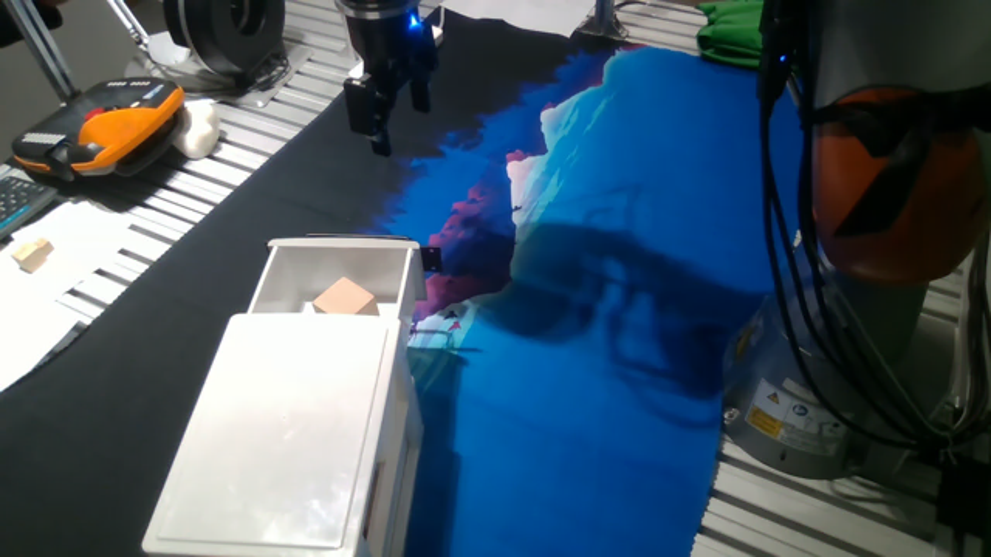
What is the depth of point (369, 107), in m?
0.733
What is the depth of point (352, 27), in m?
0.711
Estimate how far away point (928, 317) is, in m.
0.527
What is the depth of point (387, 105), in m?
0.757
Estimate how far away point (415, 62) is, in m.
0.774
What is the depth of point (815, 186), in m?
0.519
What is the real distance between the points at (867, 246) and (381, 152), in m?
0.500
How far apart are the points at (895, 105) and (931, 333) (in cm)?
28.1
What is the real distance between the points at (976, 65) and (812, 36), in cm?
10.5
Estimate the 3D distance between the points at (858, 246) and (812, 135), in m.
0.087
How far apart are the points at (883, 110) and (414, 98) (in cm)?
53.0
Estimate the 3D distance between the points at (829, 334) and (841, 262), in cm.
15.8
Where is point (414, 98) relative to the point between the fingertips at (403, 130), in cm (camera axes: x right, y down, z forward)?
1.1, -4.2, 1.6
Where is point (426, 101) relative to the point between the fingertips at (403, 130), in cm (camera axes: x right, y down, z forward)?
2.6, -3.7, 1.0
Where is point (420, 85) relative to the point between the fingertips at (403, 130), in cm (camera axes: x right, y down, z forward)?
2.0, -5.2, -0.3
